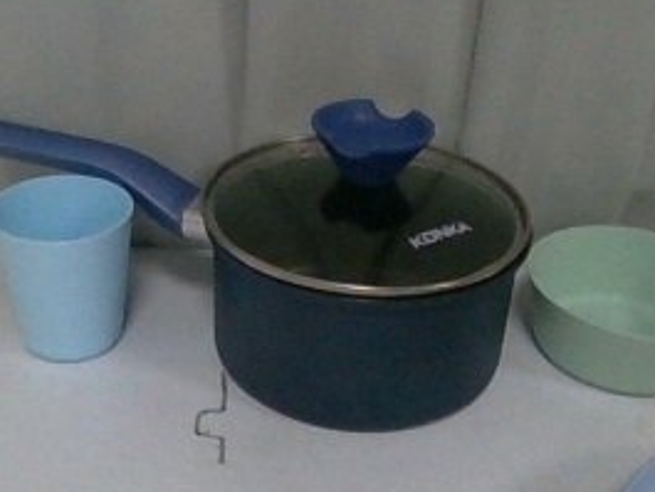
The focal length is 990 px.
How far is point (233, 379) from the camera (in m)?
0.54
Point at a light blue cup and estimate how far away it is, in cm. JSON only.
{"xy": [58, 310], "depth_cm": 52.5}
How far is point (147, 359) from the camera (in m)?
0.56
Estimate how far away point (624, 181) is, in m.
0.60
